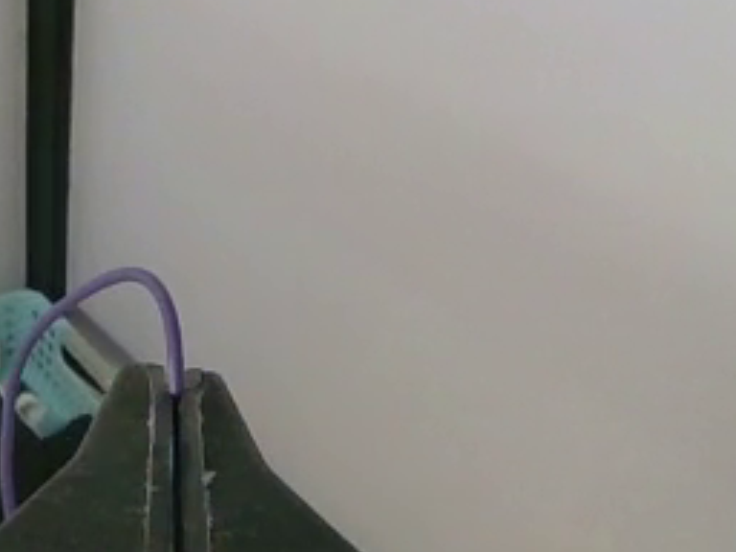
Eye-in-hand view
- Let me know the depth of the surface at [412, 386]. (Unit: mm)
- about 800 millimeters
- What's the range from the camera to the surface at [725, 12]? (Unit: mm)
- about 562 millimeters
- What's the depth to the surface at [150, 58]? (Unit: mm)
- about 855 millimeters
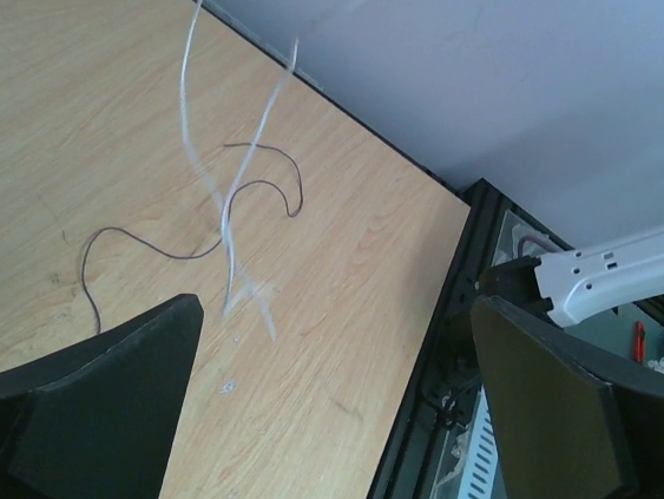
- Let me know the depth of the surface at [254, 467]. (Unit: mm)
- about 405 millimeters
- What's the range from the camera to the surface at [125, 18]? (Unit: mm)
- about 607 millimeters
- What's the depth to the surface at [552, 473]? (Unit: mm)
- about 92 millimeters
